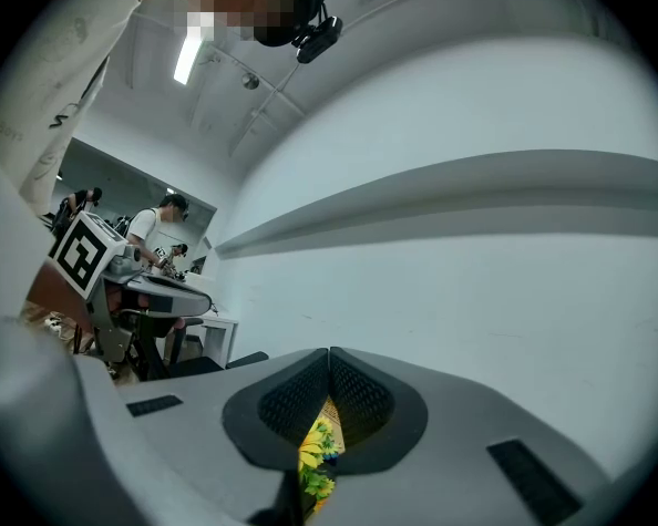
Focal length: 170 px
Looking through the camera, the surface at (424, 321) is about 0.440 m away.
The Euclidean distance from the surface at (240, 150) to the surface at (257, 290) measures 2.729 m.
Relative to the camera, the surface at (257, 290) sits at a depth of 1.180 m.
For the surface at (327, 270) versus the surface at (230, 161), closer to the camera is the surface at (327, 270).
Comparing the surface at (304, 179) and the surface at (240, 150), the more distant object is the surface at (240, 150).
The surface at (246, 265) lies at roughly 1.505 m from the camera.
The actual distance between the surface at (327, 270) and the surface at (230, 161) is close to 3.263 m.
